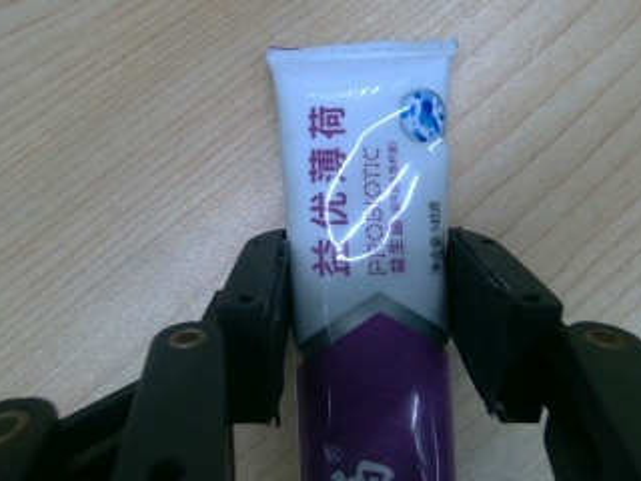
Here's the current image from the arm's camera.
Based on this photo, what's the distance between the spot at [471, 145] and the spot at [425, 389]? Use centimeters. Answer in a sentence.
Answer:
The distance separating the spot at [471, 145] and the spot at [425, 389] is roughly 6.6 cm.
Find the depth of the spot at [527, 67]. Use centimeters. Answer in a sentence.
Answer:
The depth of the spot at [527, 67] is 11.4 cm.
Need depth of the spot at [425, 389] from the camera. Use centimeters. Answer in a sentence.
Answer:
From the viewpoint of this photo, the spot at [425, 389] is 8.0 cm away.
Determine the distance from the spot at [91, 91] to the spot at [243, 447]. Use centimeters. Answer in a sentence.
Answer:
The straight-line distance between the spot at [91, 91] and the spot at [243, 447] is 10.3 cm.
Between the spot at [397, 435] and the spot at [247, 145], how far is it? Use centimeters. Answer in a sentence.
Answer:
The straight-line distance between the spot at [247, 145] and the spot at [397, 435] is 7.8 cm.
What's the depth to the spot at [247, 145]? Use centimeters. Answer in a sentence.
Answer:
From where the picture was taken, the spot at [247, 145] is about 11.5 cm away.
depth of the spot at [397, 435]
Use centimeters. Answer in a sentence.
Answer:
Relative to the camera, the spot at [397, 435] sits at a depth of 7.7 cm.
